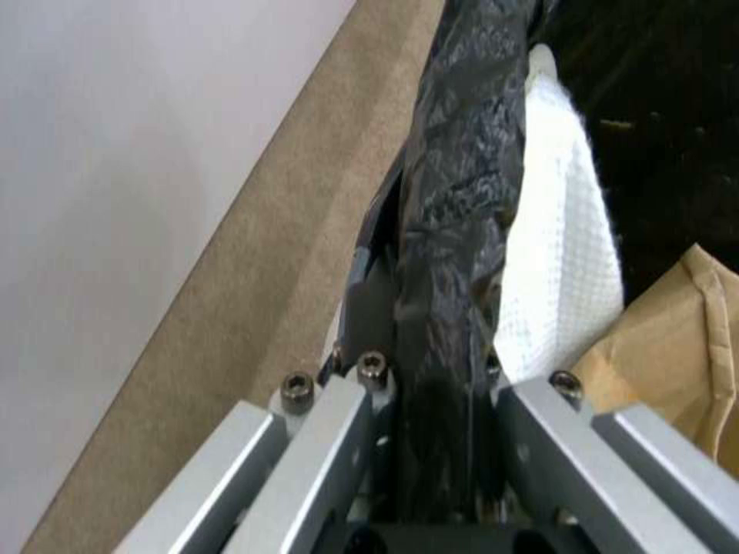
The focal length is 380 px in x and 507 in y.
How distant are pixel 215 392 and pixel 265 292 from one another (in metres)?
0.13

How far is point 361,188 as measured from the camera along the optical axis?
0.67 m

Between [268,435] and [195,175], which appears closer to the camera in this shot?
[268,435]

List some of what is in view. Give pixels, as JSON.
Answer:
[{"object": "bag", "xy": [677, 338]}, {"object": "crinkled black liner", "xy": [454, 193]}, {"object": "slipper", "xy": [558, 262]}]

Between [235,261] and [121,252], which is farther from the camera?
[235,261]

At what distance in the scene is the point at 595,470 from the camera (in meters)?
0.07

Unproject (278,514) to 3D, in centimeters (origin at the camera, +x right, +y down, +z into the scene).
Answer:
(-1.5, 3.0, 6.3)

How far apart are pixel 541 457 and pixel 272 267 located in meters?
0.53

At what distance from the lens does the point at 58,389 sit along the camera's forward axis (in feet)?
1.25

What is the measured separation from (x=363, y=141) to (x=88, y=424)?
1.737 feet

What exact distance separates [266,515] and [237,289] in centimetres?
51.9

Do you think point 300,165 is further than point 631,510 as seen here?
Yes

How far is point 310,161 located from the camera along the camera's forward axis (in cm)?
66.8

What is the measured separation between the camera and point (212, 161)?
1.660ft

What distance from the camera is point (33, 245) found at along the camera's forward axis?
303 mm

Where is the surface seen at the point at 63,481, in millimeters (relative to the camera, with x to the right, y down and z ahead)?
(-349, 175, 426)

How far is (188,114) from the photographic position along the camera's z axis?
430 millimetres

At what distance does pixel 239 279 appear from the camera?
1.829 feet
